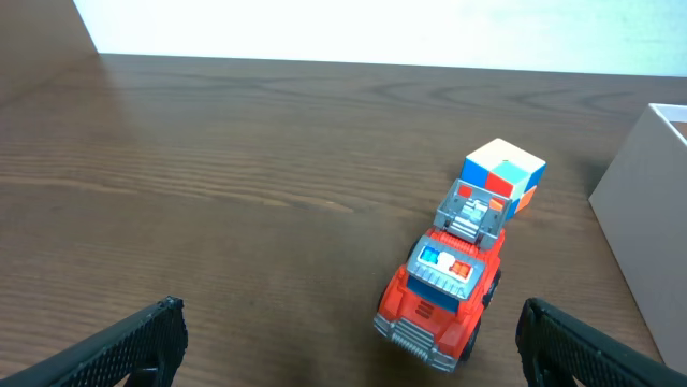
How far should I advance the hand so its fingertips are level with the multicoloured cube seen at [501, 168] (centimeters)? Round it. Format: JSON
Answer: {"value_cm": 20}
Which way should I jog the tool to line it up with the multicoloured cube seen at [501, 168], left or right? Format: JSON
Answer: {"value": "right"}
